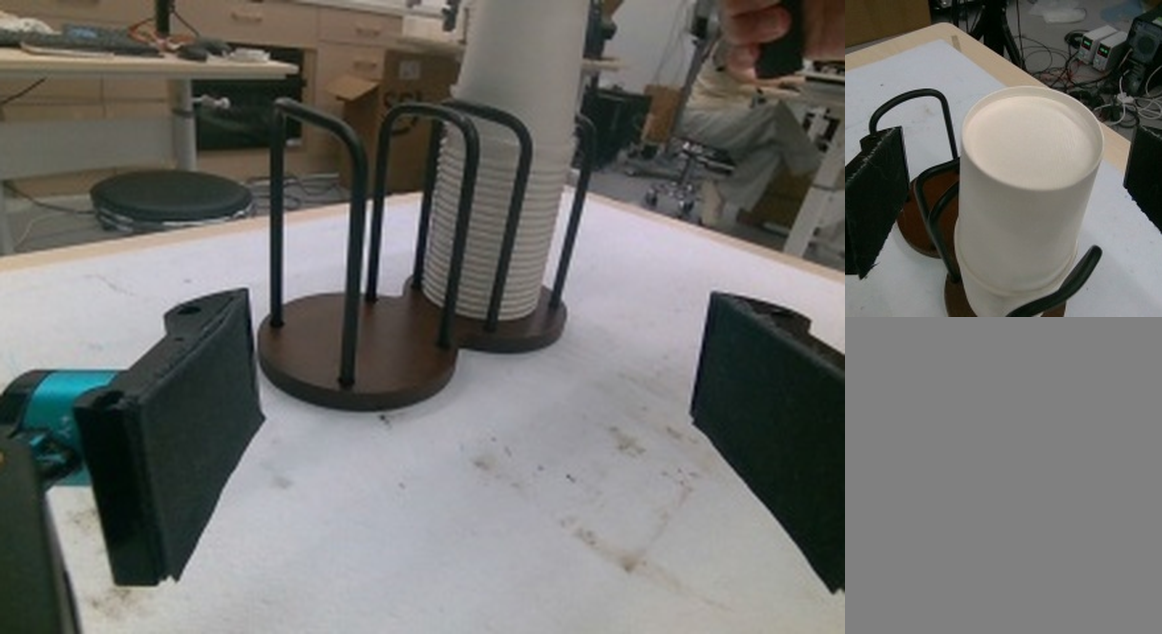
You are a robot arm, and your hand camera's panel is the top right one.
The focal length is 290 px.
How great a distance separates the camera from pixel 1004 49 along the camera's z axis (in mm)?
1437

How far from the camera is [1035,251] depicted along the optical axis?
0.130 meters

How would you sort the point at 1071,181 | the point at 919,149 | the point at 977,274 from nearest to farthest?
the point at 1071,181
the point at 977,274
the point at 919,149

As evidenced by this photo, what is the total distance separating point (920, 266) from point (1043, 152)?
21.2 centimetres

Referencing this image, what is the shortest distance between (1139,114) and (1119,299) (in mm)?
1341

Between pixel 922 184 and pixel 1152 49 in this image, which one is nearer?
pixel 922 184

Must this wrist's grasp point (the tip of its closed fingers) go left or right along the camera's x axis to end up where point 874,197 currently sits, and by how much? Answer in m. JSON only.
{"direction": "left", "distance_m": 0.042}

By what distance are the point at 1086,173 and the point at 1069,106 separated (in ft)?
0.120

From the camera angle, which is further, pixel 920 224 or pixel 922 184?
pixel 920 224

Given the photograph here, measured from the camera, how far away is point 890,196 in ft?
0.297

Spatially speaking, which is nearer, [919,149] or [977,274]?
[977,274]

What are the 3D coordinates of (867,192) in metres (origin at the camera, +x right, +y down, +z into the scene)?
(-0.037, 0.009, 0.076)

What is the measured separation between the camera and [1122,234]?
11.94 inches

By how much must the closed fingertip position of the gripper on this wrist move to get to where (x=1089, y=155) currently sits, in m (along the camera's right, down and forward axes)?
(0.029, -0.008, 0.003)

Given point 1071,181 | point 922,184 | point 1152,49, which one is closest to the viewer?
point 1071,181

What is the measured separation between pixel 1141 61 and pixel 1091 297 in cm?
140.1

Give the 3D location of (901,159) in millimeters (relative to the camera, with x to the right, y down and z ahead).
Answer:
(-36, 0, 99)

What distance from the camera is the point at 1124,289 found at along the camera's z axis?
26.7 cm

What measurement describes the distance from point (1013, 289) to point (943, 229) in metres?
0.149

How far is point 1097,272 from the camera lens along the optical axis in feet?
0.908

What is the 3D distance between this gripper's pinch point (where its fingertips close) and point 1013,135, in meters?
0.018

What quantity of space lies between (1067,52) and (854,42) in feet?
4.280

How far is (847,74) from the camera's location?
0.467 meters

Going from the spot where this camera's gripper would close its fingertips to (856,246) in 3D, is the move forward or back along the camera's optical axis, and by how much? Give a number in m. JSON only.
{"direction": "back", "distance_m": 0.042}

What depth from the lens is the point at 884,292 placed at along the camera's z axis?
10.07 inches

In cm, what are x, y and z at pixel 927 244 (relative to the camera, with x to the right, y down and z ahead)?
(-7.4, 8.4, 27.6)

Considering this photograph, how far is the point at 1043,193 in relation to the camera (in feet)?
0.347
